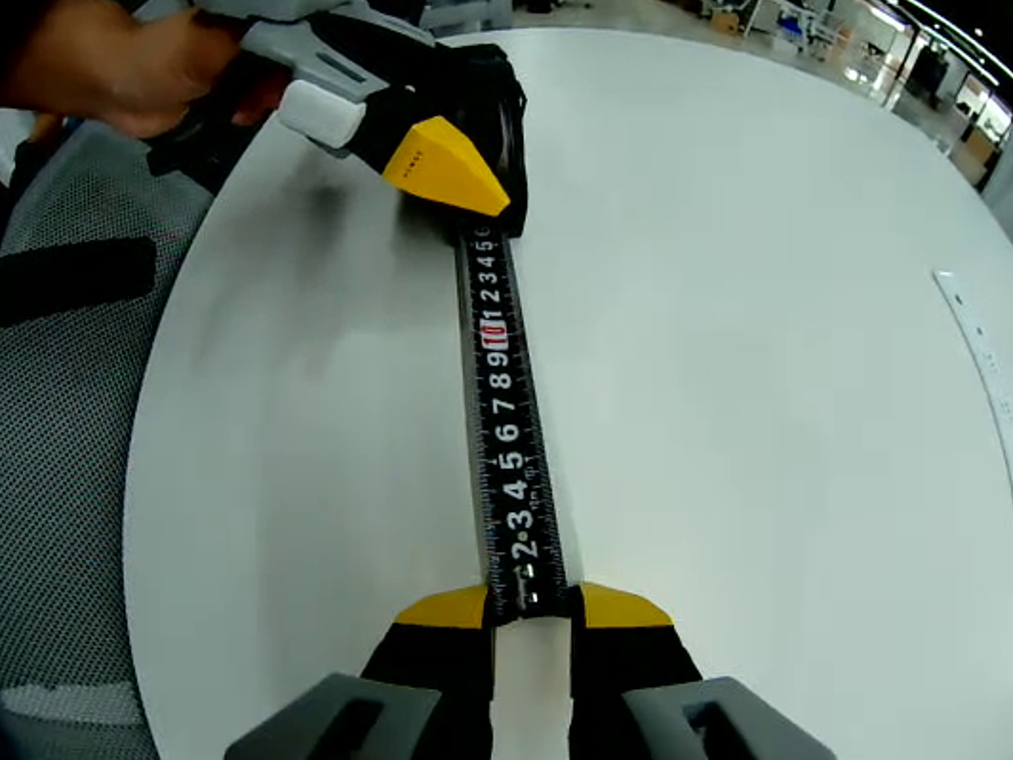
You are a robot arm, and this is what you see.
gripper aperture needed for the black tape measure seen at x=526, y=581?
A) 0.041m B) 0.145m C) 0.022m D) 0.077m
C
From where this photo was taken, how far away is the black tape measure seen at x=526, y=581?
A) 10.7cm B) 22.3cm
A
